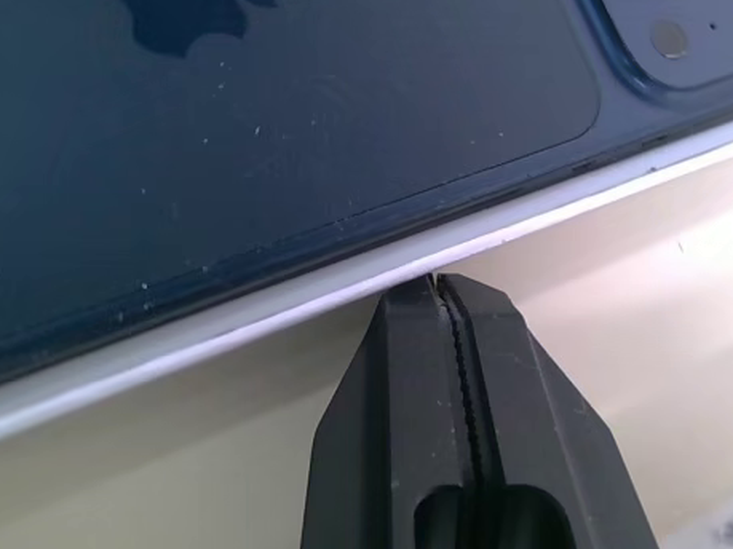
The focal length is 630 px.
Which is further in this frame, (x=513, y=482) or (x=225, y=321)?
(x=225, y=321)

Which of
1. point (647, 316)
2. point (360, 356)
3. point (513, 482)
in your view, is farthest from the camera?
point (647, 316)

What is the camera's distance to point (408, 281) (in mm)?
89

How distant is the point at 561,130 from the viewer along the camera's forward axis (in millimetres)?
91

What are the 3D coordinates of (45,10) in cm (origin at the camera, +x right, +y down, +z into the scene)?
(-4.0, -3.3, 7.8)

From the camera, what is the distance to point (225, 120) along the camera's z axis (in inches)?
3.16

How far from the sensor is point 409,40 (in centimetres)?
8.7

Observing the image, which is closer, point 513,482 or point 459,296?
point 513,482

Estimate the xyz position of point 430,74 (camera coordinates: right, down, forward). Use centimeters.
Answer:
(0.9, -2.8, 8.7)

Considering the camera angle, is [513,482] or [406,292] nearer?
[513,482]

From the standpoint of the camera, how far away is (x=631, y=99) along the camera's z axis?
3.84 inches

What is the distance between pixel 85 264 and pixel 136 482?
0.04 metres

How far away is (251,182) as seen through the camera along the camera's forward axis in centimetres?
8.0

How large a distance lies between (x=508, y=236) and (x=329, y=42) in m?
0.04

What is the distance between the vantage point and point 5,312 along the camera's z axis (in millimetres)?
73

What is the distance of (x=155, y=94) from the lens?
7.9cm

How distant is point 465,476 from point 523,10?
2.66 inches

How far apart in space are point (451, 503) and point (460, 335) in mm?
24

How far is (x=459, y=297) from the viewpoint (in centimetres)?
8.6

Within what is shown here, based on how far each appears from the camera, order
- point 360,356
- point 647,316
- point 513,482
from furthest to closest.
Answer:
point 647,316
point 360,356
point 513,482

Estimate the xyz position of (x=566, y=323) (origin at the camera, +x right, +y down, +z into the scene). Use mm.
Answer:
(37, 9, 115)

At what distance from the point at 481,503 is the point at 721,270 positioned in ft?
0.33
